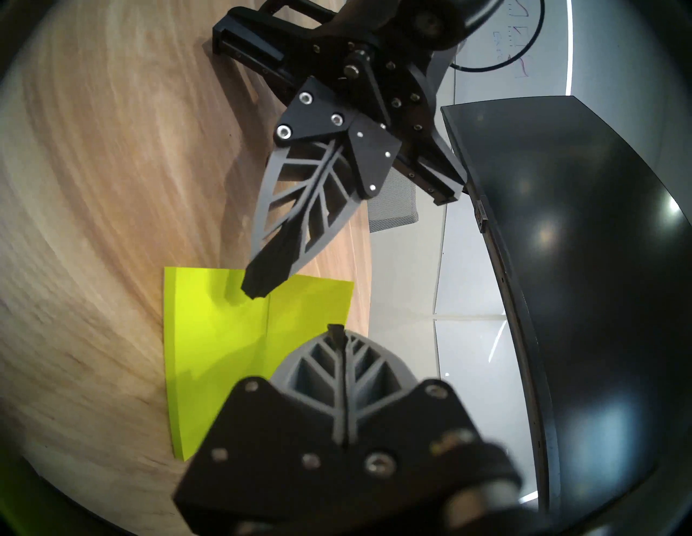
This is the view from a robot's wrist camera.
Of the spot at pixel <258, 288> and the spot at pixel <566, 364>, the spot at pixel <258, 288> is lower.
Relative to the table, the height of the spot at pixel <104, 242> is 0 cm.
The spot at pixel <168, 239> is 0 cm above the table.
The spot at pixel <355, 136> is 7 cm above the table.
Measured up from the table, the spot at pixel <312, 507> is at 7 cm.
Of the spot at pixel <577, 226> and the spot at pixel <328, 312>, the spot at pixel <577, 226> is higher.
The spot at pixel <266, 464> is 6 cm above the table.
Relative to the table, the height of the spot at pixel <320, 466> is 7 cm.
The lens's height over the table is 8 cm.
